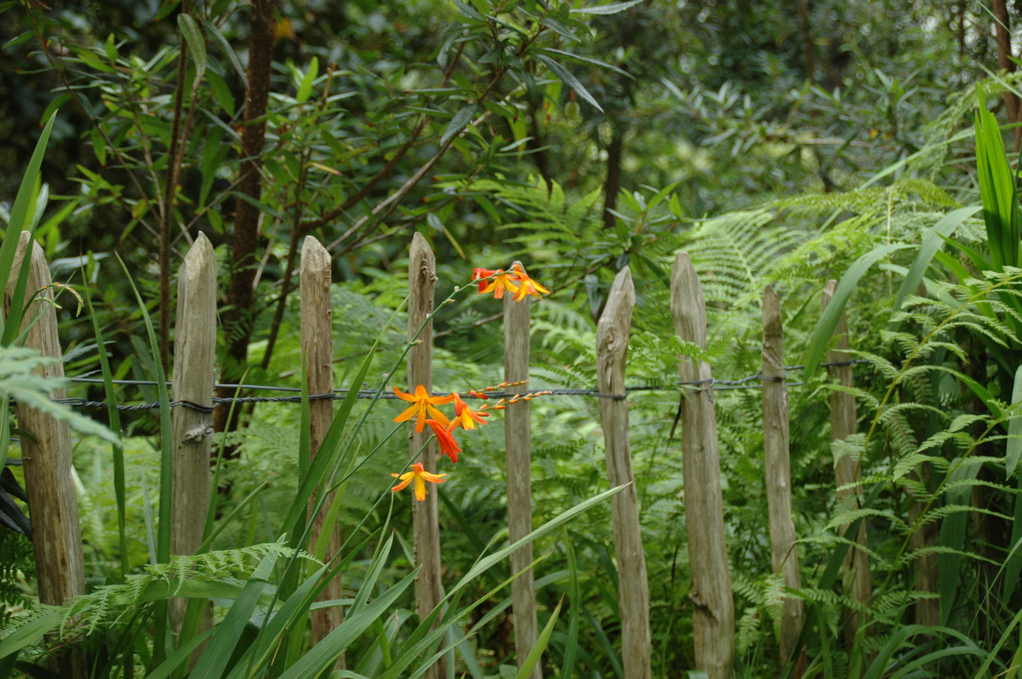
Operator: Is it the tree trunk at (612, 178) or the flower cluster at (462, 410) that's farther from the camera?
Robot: The tree trunk
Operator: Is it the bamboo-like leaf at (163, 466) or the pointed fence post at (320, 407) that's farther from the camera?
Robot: The pointed fence post
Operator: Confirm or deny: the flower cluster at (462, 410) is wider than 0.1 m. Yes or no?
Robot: Yes
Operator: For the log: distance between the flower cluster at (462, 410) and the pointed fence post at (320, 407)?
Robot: 0.345 m
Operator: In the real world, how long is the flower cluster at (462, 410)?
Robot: 0.317 m
